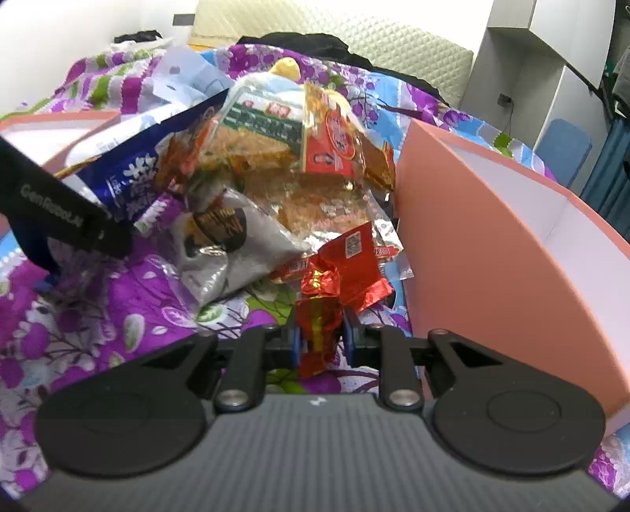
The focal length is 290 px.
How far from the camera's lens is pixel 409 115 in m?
0.561

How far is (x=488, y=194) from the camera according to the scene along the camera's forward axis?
142 millimetres

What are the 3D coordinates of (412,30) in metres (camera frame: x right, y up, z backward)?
(0.584, 1.346, -1.420)

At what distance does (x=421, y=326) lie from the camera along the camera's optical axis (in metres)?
0.190

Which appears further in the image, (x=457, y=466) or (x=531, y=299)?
(x=531, y=299)

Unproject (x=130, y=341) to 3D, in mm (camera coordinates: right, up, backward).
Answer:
(-105, -54, -131)

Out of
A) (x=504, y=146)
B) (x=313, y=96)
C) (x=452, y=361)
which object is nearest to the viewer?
(x=452, y=361)

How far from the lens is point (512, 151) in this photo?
0.616 m

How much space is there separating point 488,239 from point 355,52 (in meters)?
1.824

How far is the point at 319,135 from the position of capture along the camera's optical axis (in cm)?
23.0

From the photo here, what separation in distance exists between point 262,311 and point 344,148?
14.9 centimetres

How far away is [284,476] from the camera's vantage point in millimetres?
35

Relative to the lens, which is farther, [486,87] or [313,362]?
[486,87]

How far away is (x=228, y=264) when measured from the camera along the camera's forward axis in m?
0.192

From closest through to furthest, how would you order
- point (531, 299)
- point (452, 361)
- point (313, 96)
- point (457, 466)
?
1. point (457, 466)
2. point (452, 361)
3. point (531, 299)
4. point (313, 96)

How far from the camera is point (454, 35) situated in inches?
57.02

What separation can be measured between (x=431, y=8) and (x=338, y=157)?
1984 mm

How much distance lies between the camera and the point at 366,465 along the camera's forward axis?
38 millimetres

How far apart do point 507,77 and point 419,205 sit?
2.147 m

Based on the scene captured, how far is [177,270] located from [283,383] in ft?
0.335

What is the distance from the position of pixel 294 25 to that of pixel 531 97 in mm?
1623

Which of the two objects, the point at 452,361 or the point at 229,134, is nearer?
the point at 452,361

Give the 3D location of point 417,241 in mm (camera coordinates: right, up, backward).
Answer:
(81, 2, -234)
